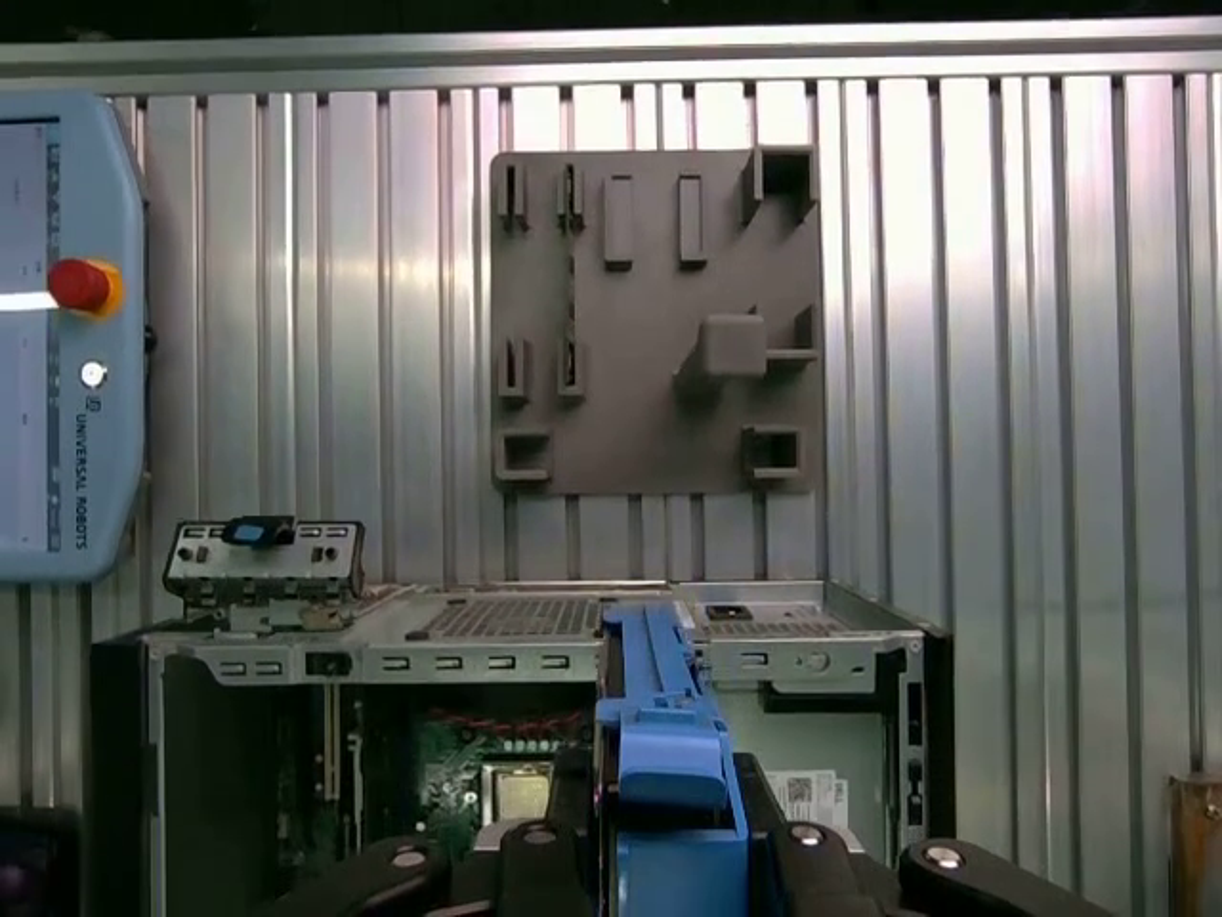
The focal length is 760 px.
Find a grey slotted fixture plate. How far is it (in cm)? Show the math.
Location: (659, 285)
Endpoints: (652, 153), (658, 491)
Size in pixels = √((658 - 652)² + (491 - 153)²) = 338 px
Real size ≈ 21.3 cm
Depth = focal length × real size / size in pixels = 760 × 21.3 / 338 = 47.9 cm
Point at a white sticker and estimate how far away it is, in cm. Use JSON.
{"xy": [808, 793], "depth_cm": 32.4}
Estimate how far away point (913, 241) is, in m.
0.485
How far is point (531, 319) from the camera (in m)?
0.475
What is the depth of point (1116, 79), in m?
0.488
